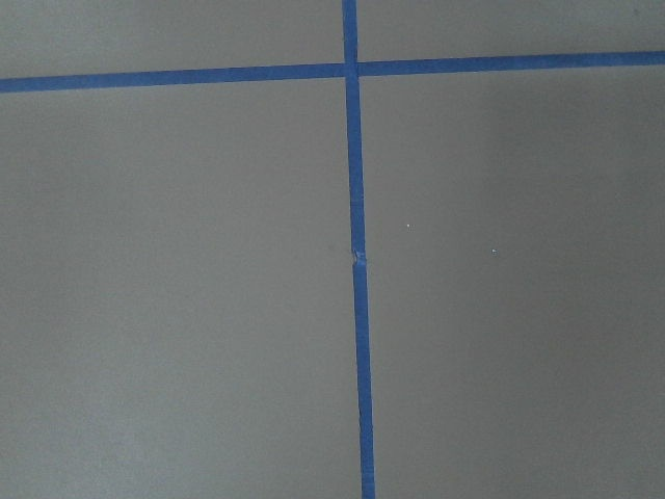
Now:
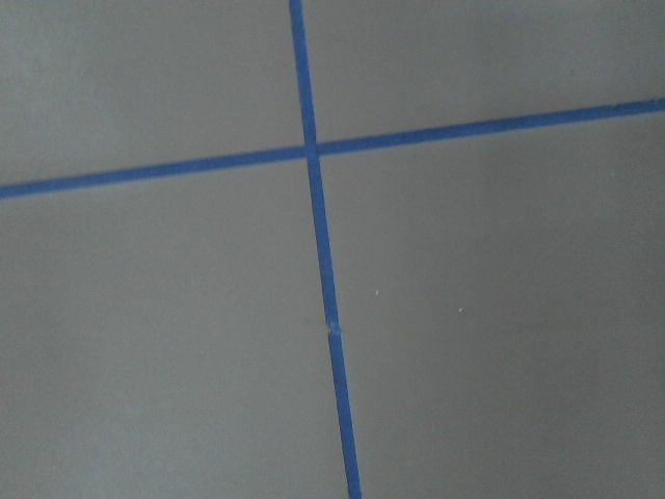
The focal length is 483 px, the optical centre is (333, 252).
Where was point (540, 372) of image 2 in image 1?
[565, 320]
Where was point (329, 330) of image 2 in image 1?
[355, 259]
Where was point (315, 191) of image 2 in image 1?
[352, 113]
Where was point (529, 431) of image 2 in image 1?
[547, 378]
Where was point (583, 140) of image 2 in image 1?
[637, 83]
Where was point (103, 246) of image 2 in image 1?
[121, 154]
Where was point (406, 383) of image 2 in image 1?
[429, 320]
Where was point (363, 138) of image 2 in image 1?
[407, 60]
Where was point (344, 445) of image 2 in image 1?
[360, 378]
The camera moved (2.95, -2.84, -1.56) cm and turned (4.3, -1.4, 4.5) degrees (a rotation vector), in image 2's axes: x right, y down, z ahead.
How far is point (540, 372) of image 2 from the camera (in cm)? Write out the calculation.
Match in image 1: (565, 320)
Lens distortion: small
Without the rotation = (565, 320) rotated by (-4.3, 1.4, -4.5) degrees = (589, 339)
Parallax in x = 589 - 540 = 49 px
Pixels from centre = 589 - 333 = 256 px
Depth = (focal length · move right - pixels from centre · move ahead) / parallax = (483 · 2.95 - 256 · (-1.56)) / 49 = (1424.85 - (-399.36)) / 49 = 1824.21 / 49 = 37.2 cm
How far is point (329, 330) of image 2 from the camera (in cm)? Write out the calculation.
Match in image 1: (355, 259)
Lens distortion: small
Without the rotation = (355, 259) rotated by (-4.3, 1.4, -4.5) degrees = (369, 293)
Parallax in x = 369 - 329 = 40 px
Pixels from centre = 369 - 333 = 36 px
Depth = (focal length · move right - pixels from centre · move ahead) / parallax = (483 · 2.95 - 36 · (-1.56)) / 40 = (1424.85 - (-56.16)) / 40 = 1481.01 / 40 = 37.0 cm
